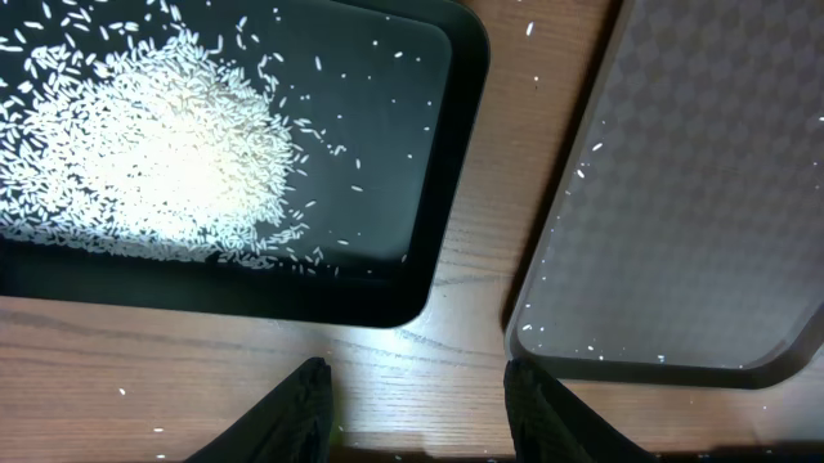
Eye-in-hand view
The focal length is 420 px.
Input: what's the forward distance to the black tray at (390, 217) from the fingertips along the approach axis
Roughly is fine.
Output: about 7 in
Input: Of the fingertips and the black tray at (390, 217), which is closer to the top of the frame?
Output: the black tray at (390, 217)
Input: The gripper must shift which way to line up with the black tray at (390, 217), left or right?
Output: left
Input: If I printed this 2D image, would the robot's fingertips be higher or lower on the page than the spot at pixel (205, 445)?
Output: higher
